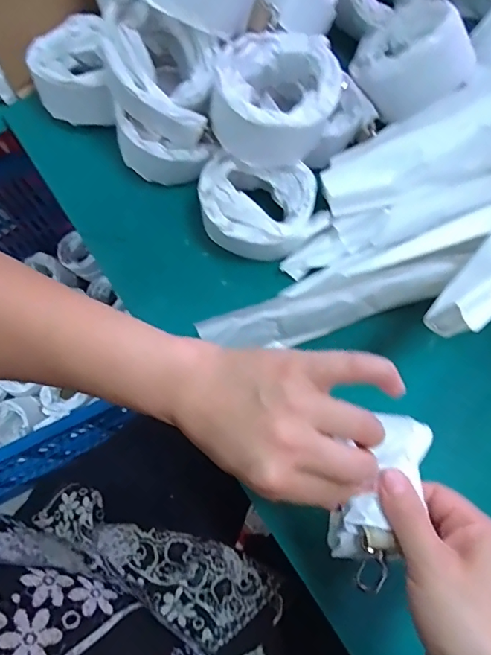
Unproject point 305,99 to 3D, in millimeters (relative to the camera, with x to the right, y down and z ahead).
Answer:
(47, -177, 373)

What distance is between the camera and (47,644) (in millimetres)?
207

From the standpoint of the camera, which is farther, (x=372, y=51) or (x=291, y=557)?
(x=372, y=51)

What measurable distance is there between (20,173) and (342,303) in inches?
31.50

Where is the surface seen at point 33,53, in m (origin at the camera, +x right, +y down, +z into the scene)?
(-0.189, -0.243, 0.426)

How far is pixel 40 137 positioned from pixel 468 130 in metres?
0.40

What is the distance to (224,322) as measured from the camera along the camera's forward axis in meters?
0.38

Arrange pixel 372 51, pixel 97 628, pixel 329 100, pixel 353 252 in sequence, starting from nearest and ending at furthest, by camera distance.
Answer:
pixel 97 628 → pixel 329 100 → pixel 353 252 → pixel 372 51

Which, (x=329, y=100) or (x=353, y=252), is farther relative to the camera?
(x=353, y=252)

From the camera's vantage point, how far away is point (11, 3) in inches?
17.36

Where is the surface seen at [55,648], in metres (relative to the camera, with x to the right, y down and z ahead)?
(-0.083, 0.139, 0.208)

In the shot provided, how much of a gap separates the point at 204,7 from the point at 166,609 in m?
0.47

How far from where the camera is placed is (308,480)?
23.8cm

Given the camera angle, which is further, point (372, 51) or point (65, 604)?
point (372, 51)

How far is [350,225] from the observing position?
0.39 meters

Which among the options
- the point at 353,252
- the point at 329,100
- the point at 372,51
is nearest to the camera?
the point at 329,100

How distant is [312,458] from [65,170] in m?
0.39

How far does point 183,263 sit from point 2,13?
11.35 inches

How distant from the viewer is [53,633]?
212 millimetres

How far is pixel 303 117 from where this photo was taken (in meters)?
0.36

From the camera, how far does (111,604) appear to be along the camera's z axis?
24.2 centimetres

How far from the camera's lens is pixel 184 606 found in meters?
0.39

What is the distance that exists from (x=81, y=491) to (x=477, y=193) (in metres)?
0.42
